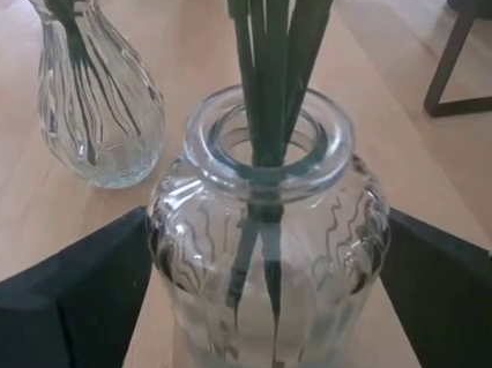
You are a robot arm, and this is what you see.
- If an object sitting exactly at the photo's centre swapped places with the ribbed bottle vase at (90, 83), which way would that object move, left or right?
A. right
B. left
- B
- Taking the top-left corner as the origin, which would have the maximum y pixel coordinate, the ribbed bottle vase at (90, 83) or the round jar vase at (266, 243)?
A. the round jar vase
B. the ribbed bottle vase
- A
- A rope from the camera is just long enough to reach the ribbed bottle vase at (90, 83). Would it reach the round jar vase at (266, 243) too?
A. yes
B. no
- A
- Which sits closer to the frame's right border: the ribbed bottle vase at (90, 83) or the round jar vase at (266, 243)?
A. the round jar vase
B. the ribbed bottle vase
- A
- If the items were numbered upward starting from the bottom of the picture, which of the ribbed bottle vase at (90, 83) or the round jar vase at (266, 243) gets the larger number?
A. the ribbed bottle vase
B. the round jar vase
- A
